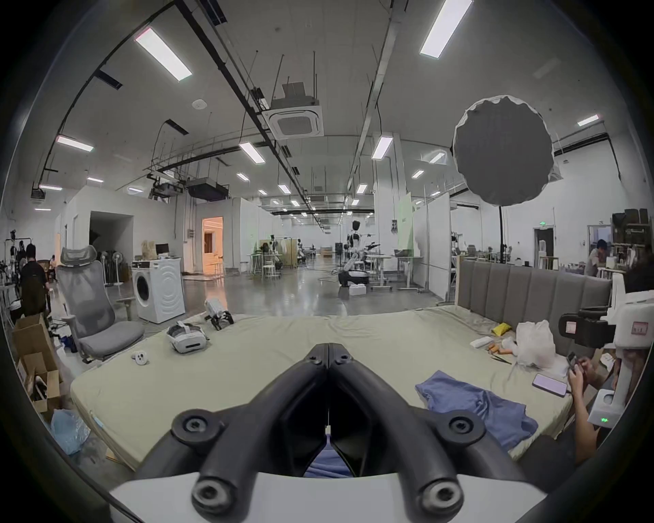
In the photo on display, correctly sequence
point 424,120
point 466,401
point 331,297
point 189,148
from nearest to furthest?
point 466,401
point 331,297
point 424,120
point 189,148

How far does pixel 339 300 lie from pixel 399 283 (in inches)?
75.78

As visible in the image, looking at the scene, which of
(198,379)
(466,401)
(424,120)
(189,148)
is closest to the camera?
(466,401)

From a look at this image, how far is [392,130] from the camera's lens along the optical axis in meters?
5.53

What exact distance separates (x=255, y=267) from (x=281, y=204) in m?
2.99

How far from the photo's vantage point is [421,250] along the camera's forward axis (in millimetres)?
3887

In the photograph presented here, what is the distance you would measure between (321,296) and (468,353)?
327.8cm

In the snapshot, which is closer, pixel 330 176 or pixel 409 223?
pixel 409 223

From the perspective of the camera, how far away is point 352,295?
3784 mm

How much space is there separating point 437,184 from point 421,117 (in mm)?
3764

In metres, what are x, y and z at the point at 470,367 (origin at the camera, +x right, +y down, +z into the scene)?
(0.551, 0.408, 0.537)

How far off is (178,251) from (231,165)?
4.04m

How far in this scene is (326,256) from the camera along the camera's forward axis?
24.733 feet

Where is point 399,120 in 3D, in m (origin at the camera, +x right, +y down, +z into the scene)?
(2.344, -4.604, 4.884)

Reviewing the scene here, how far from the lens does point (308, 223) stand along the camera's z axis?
25.204ft

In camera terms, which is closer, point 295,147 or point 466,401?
point 466,401

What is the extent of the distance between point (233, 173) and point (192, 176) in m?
1.77

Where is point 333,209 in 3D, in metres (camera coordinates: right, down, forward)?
(0.249, -2.104, 7.605)

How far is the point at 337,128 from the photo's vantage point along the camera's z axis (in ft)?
18.44

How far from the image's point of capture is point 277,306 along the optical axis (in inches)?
126.36

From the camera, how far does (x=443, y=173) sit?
6986mm

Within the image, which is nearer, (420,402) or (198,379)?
(420,402)

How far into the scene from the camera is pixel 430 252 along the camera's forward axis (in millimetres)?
3435
